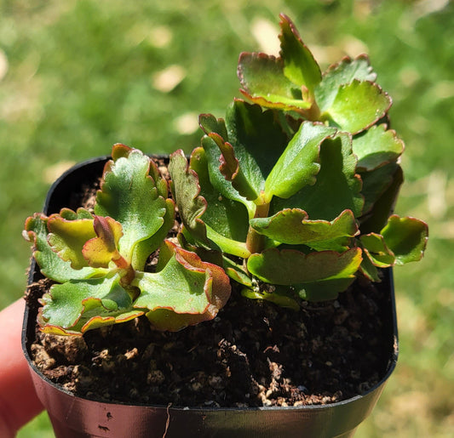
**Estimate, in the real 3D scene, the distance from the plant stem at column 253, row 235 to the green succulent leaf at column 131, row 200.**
Straight line: 2.0 centimeters.

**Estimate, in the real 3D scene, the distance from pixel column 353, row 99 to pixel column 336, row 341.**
Straight line: 4.1 centimeters.

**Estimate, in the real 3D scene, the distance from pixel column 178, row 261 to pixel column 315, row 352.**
Straight line: 3.0 centimeters.

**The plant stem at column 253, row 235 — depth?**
Its depth is about 15.0 centimeters.

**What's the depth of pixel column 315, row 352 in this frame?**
About 15.5 centimeters.

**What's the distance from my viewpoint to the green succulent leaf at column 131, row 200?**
Depth: 15.0 centimeters.

